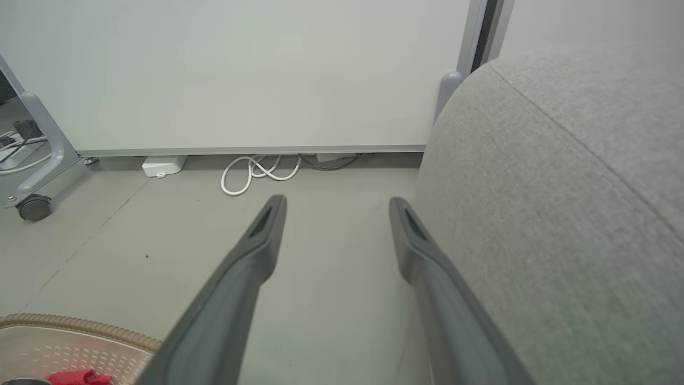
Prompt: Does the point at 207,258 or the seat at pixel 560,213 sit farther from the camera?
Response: point at 207,258

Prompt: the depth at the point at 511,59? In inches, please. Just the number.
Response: 9.0

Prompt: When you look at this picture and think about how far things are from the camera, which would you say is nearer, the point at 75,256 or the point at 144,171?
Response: point at 75,256

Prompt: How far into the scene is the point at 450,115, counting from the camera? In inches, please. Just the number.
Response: 10.0

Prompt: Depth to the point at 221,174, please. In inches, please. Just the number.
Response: 27.5

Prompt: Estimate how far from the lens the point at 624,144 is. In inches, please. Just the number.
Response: 4.2

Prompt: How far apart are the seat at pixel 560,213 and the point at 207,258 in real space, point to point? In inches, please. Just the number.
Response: 20.9

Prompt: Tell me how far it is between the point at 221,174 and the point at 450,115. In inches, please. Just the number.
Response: 24.2

